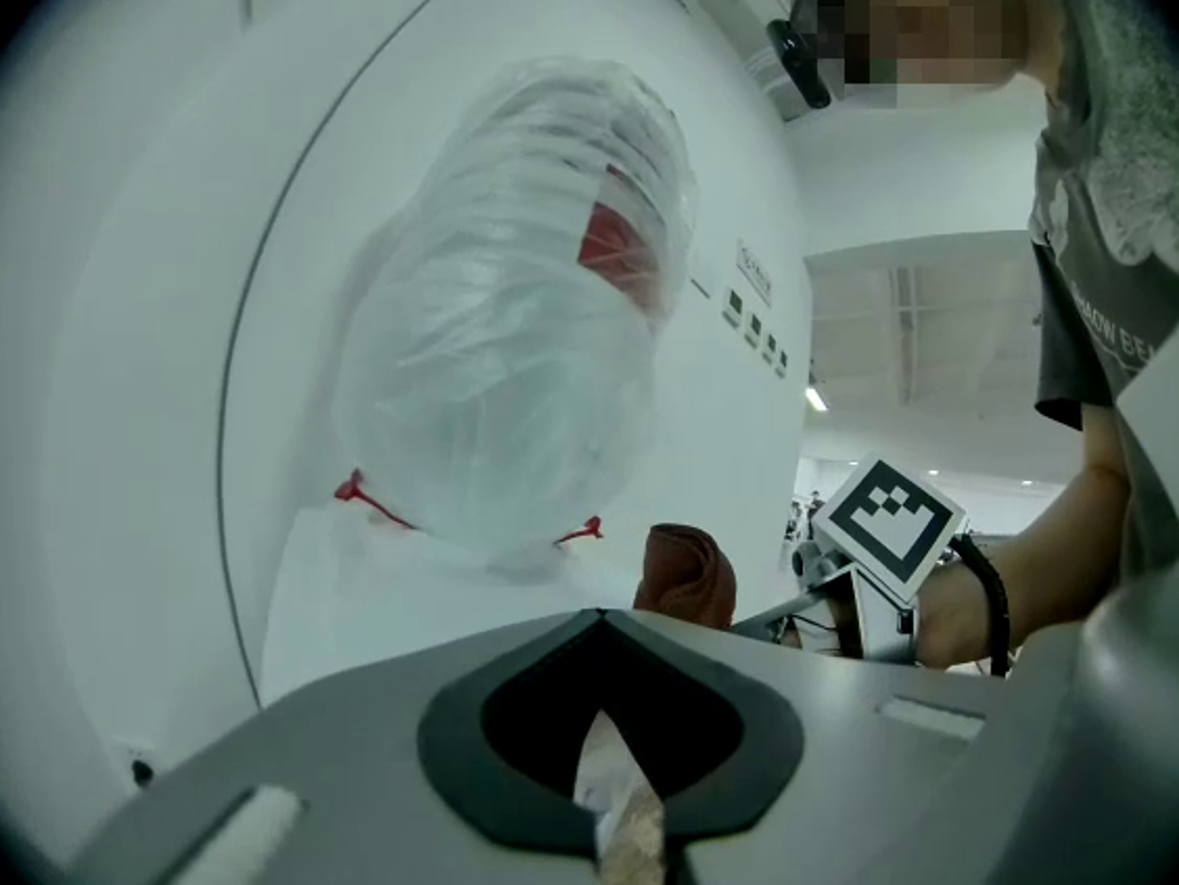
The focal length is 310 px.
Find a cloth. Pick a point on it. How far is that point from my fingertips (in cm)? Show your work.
Where the fingertips would meet: at (622, 604), depth ~ 11.0 cm
Cloth: at (707, 593), depth ~ 16.6 cm
Ahead = object depth - fingertip depth = 16.6 - 11.0 = 5.6 cm
Right of the fingertips ~ 5.3 cm
Down from the fingertips ~ 2.2 cm
Straight-line distance = sqrt(ahead**2 + right**2 + down**2) = sqrt(5.6**2 + 5.3**2 + 2.2**2) = 8.0 cm
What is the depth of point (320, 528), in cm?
27.7
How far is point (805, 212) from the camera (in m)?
1.215
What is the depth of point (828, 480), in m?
5.917
